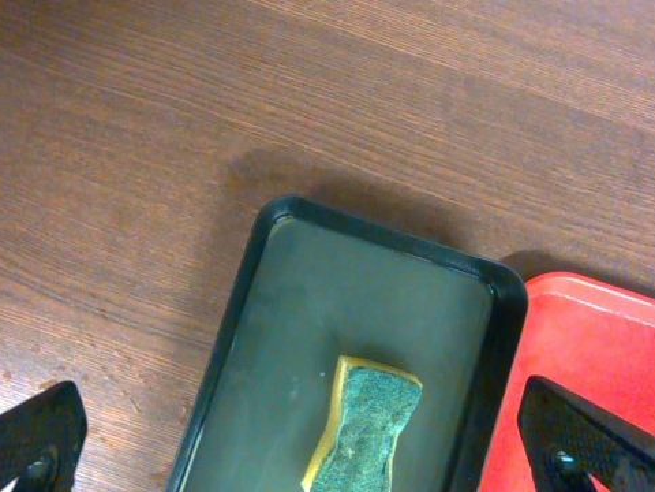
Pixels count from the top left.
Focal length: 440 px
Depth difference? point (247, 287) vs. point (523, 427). 217 millimetres
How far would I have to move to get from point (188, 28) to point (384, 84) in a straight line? 162 millimetres
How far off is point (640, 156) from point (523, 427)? 359 millimetres
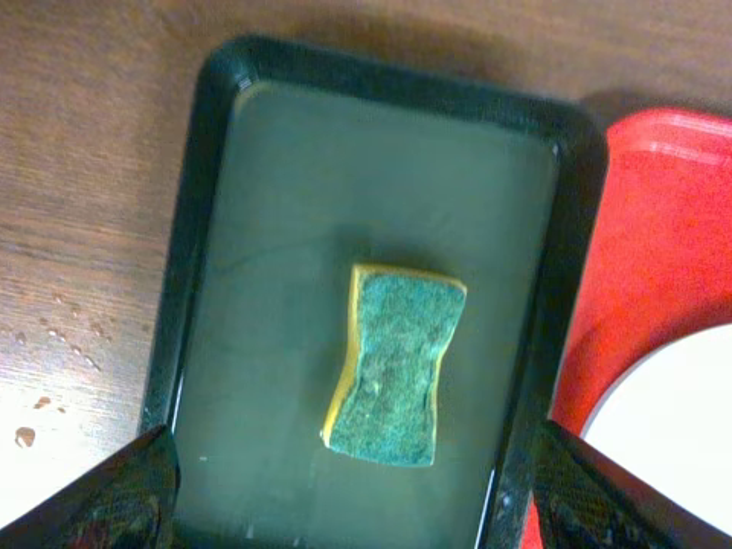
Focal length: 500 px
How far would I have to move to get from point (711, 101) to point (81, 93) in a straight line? 337 millimetres
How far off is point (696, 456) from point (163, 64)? 358 millimetres
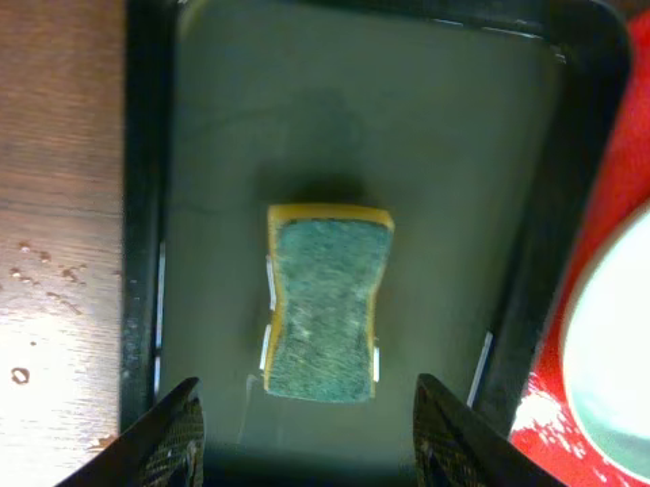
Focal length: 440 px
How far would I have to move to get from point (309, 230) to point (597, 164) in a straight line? 120 millimetres
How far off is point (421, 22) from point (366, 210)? 86 millimetres
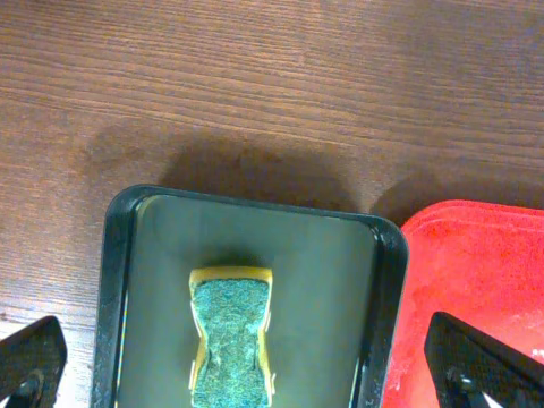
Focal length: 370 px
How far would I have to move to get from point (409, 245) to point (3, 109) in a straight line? 310 millimetres
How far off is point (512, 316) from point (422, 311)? 67 millimetres
